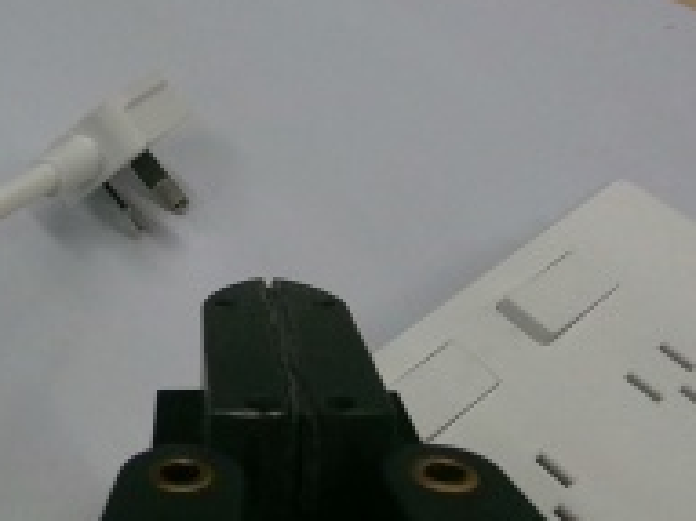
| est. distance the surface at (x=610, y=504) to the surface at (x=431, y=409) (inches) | 1.4 |
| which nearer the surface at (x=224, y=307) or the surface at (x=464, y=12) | surface at (x=224, y=307) |
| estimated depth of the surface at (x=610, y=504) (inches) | 6.3 |
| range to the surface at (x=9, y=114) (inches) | 9.7 |
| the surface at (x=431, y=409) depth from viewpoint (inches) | 6.5 |
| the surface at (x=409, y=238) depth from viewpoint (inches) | 9.3 |
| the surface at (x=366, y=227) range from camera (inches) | 9.3 |
